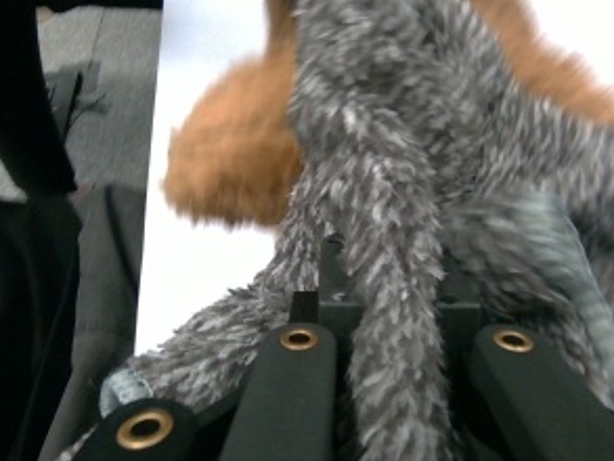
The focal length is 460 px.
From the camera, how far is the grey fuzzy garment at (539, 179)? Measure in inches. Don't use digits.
Five inches
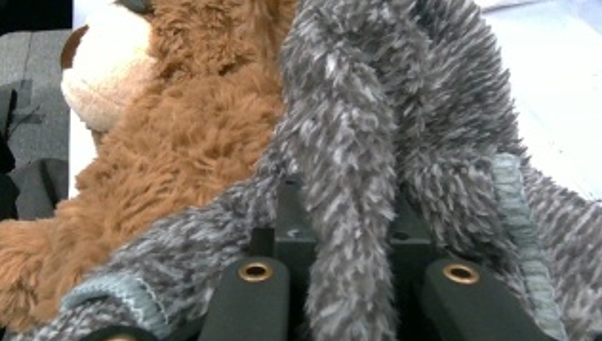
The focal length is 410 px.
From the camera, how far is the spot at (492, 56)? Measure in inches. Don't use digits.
Four inches
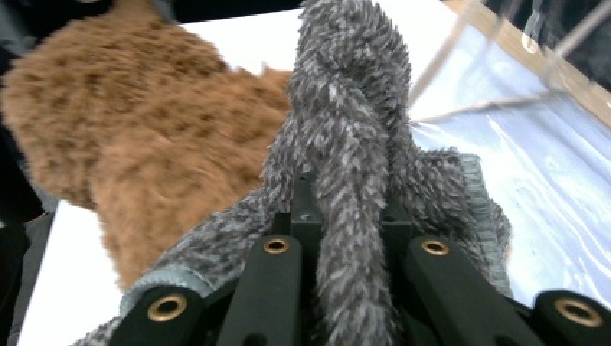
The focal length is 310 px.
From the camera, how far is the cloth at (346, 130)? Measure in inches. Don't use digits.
Three inches
